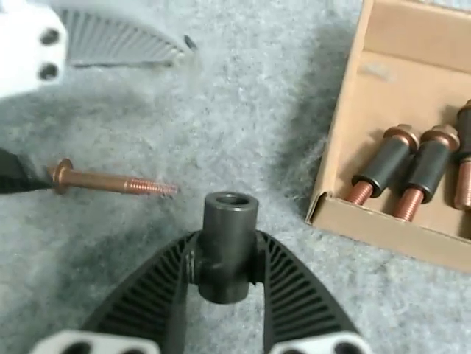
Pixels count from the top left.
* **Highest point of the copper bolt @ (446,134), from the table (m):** 0.017
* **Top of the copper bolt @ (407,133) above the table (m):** 0.018
